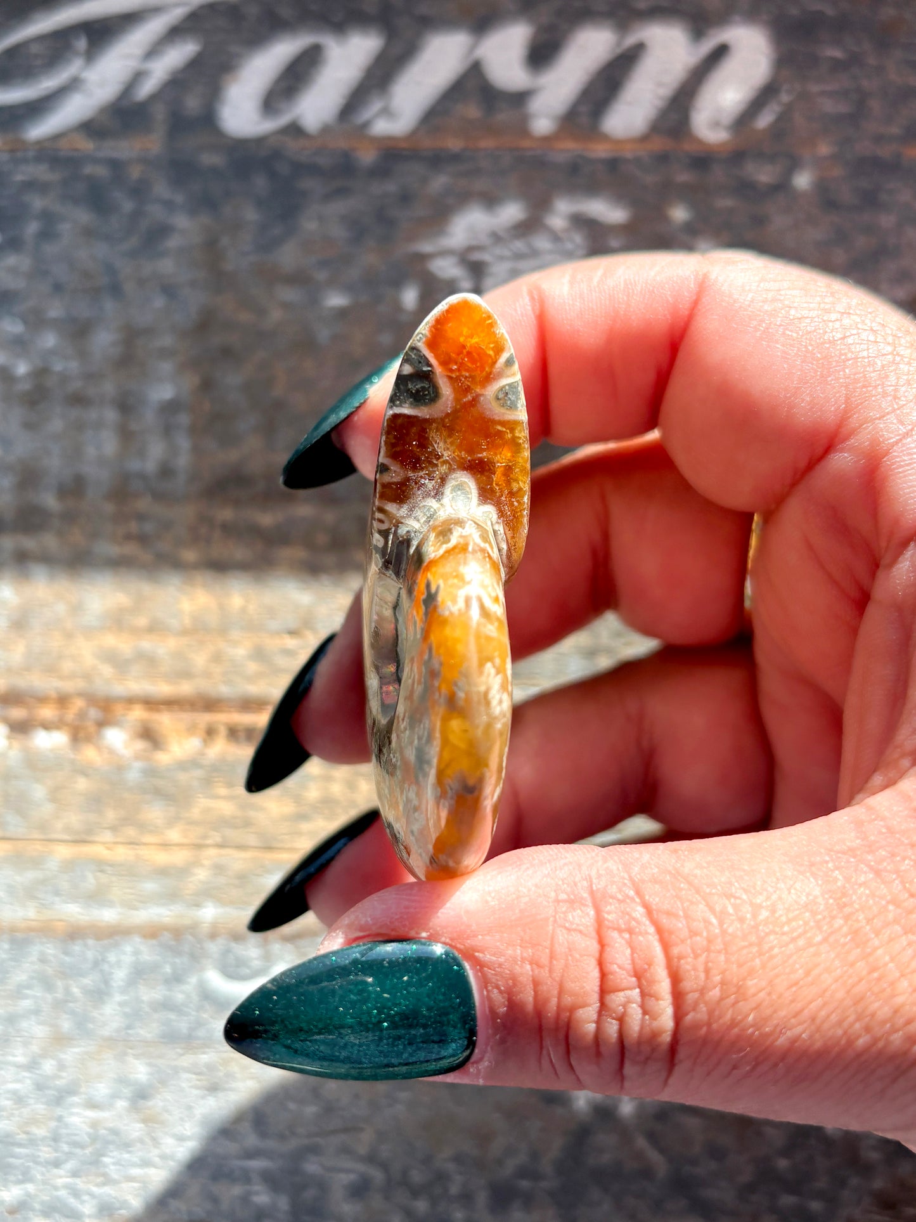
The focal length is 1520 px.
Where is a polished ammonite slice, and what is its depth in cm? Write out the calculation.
Position in the image: (446, 588)
Edge pixels: (432, 876), (461, 295)
Size in the image = sqrt((461 - 432)^2 + (876 - 295)^2) = 582 px
Actual size: about 5.2 cm
Distance from the camera = focal length * actual size / size in the image = 1520 * 5.2 / 582 = 13.6 cm
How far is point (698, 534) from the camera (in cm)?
19.0
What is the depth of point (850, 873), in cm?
13.5
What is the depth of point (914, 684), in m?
0.143
